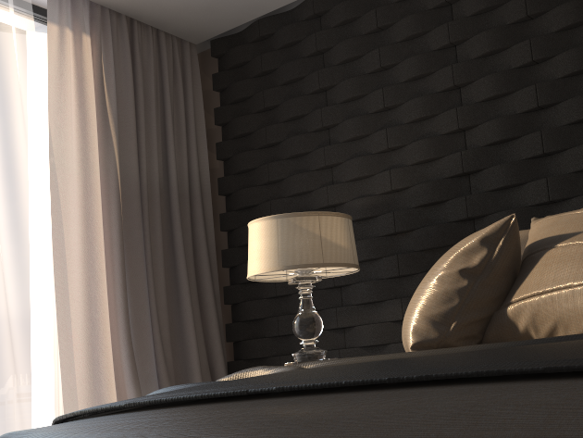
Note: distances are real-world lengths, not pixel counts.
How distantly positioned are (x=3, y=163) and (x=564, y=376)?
3185 millimetres

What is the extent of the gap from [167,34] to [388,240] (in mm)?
1836

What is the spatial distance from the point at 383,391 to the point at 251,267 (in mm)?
2125

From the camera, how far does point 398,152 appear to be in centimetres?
379

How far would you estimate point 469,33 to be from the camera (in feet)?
11.6

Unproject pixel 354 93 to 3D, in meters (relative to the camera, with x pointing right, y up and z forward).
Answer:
(0.31, 0.61, 3.96)

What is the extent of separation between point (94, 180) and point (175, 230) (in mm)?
518

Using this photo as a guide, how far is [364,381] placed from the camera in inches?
51.4

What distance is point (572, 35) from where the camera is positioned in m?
3.18

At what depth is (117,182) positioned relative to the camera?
4120 mm

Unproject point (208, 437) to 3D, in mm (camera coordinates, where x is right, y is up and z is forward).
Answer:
(-125, -338, 1311)

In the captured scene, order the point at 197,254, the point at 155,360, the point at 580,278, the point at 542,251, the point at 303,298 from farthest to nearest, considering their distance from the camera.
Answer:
the point at 197,254 → the point at 155,360 → the point at 303,298 → the point at 542,251 → the point at 580,278

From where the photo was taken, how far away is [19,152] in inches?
151

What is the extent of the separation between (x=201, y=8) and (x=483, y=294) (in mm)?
2740

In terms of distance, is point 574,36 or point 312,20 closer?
point 574,36

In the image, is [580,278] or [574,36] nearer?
[580,278]

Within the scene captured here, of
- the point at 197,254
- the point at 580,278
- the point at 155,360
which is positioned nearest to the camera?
the point at 580,278

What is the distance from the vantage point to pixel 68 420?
200 cm

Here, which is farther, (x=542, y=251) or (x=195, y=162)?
(x=195, y=162)

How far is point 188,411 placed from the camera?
4.98ft

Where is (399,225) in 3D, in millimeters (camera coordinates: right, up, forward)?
(488, -30, 3706)

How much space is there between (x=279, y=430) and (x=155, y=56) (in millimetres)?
3658

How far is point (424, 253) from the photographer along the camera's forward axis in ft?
11.9
